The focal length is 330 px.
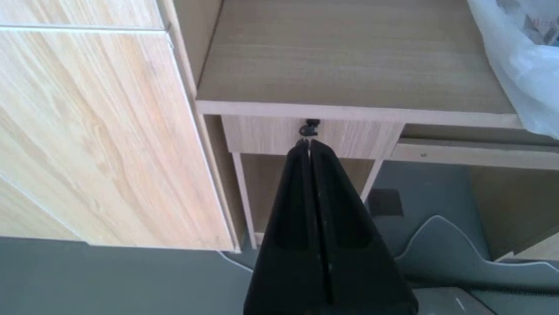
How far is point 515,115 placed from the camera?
47.7 cm

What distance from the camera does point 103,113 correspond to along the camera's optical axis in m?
0.51

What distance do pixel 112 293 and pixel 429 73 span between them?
1043 millimetres

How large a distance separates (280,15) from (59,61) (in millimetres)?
362

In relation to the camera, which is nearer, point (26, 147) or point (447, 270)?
point (26, 147)

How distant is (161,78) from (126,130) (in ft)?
0.47

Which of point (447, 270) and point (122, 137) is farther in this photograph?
point (447, 270)

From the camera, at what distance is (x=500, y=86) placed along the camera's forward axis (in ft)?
1.67

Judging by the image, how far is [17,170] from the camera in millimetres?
663

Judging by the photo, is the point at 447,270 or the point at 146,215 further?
the point at 447,270

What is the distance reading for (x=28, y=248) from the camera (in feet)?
3.56

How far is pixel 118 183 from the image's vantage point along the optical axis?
686mm

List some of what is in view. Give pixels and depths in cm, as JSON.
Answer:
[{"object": "bag", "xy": [546, 71], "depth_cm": 42.6}]

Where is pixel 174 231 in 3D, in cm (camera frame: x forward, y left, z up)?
(87.5, 28.2, -19.8)

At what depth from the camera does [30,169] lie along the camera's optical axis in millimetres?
656

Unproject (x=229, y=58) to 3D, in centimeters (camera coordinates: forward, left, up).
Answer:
(53.3, 8.1, 15.7)

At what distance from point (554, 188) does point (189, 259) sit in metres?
1.04

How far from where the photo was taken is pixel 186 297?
1.00m
